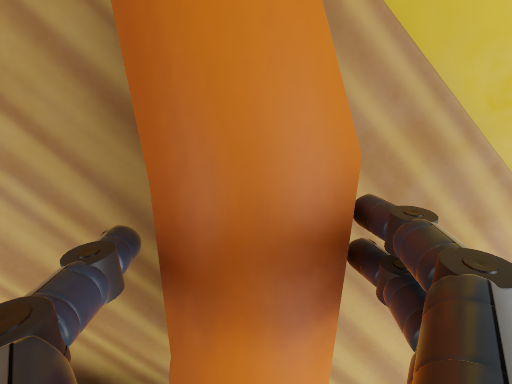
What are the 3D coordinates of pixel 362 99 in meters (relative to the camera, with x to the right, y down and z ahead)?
(0.070, -0.061, 0.175)

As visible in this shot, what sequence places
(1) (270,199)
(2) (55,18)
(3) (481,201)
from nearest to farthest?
(1) (270,199) < (2) (55,18) < (3) (481,201)

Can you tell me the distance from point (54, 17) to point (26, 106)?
5.8 centimetres

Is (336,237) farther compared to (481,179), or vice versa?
(481,179)

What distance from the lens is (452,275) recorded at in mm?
65

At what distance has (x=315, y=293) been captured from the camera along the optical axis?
0.310 feet

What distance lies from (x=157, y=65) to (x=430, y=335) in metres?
0.10

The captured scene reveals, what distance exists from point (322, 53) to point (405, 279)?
0.09 metres

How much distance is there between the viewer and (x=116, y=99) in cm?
17.0

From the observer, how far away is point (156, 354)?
243mm

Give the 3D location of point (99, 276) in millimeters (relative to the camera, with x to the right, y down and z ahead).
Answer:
(-55, 29, 92)

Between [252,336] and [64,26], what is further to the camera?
[64,26]

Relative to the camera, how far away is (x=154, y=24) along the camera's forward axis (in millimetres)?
80

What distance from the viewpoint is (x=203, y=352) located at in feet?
0.32

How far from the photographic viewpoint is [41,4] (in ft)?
0.50

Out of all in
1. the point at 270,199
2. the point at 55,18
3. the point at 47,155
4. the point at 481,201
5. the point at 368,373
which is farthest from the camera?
the point at 368,373

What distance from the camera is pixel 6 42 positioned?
0.16m

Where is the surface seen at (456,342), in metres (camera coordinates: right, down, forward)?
(0.035, 0.027, 0.047)

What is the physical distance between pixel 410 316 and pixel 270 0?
0.11 meters

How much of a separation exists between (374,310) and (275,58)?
0.771 ft

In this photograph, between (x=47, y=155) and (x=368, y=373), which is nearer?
(x=47, y=155)

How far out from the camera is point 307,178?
7.6cm

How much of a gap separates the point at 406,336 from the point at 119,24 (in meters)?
0.14
